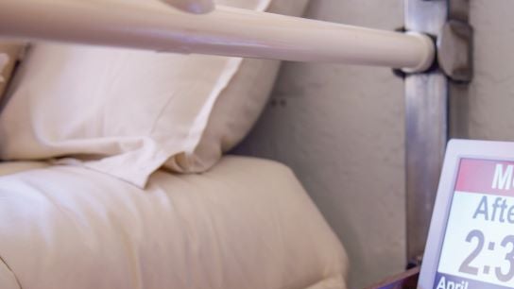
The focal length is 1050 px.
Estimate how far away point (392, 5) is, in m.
1.108
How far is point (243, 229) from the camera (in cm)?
98.6
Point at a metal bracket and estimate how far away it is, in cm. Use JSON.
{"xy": [455, 50], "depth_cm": 101.2}
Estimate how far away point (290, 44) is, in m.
0.843
